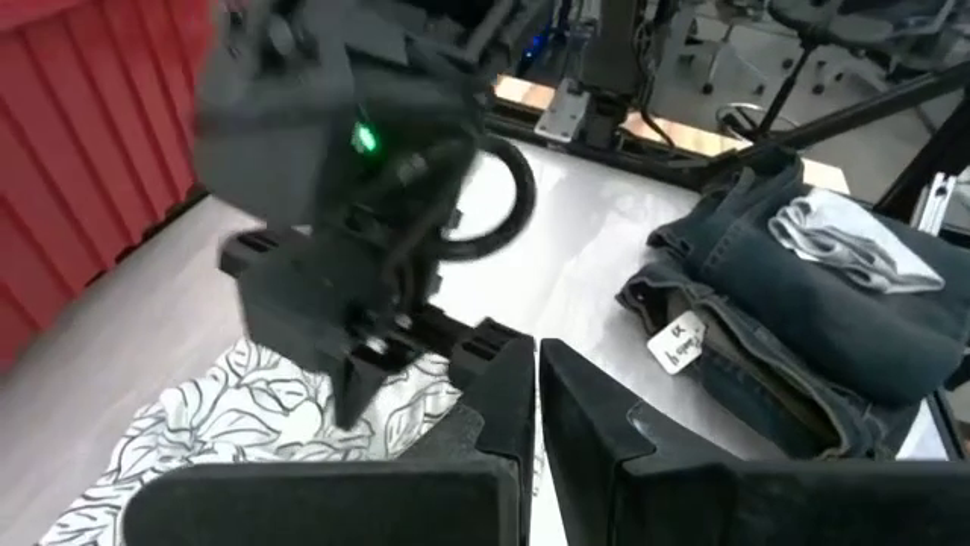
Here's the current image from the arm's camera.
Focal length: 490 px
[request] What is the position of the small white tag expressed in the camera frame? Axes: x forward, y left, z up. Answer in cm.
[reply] (41.8, -15.8, -5.9)
